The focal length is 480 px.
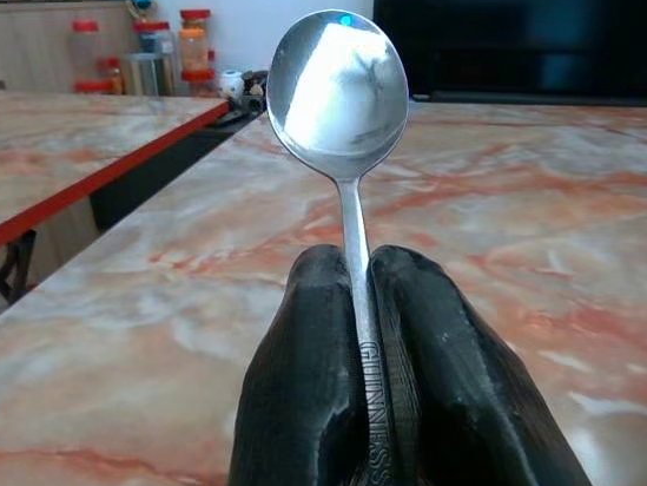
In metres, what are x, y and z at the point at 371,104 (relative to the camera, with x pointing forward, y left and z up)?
(0.131, -0.013, 0.038)

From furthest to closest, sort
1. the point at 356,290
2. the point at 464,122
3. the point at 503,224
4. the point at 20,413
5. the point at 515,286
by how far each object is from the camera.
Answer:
the point at 464,122
the point at 503,224
the point at 515,286
the point at 20,413
the point at 356,290

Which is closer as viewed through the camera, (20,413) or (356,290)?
(356,290)

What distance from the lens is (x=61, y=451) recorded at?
0.680 feet

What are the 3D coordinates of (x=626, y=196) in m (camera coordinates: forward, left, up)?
(0.449, -0.280, 0.043)

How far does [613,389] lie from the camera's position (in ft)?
0.774

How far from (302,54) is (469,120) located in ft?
2.217

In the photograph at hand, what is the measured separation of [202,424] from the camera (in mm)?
219

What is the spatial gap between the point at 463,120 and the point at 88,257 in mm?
594

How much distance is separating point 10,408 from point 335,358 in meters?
0.234

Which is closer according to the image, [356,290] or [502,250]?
[356,290]

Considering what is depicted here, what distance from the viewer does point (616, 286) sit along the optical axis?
1.034ft

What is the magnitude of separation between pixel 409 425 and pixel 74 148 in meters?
0.662

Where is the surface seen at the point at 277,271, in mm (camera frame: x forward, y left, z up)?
(336, 32, -20)

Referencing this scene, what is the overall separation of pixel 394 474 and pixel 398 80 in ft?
0.336

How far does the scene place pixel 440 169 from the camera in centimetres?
52.1

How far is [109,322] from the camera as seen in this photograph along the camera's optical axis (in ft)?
0.941

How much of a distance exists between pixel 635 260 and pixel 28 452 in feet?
1.257

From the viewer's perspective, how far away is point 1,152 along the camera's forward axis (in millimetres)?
601

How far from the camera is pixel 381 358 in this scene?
0.077 meters

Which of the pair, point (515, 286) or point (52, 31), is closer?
point (515, 286)

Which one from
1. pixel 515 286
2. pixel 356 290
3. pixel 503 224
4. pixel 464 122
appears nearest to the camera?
pixel 356 290

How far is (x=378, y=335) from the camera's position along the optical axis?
8.0cm
